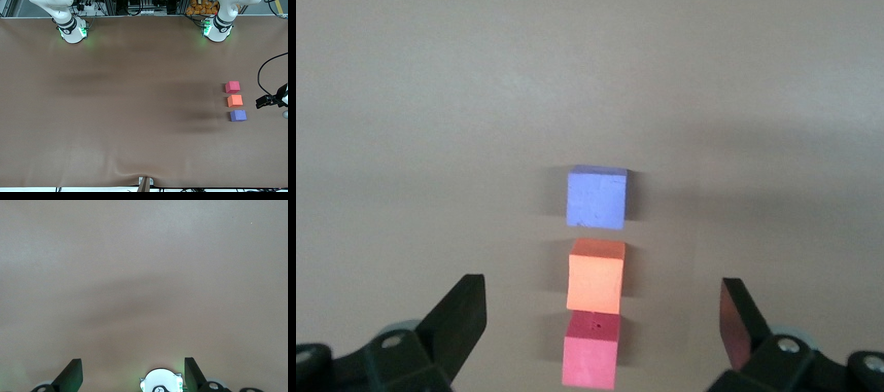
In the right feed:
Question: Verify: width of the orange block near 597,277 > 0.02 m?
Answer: Yes

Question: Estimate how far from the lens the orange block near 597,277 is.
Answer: 438 mm

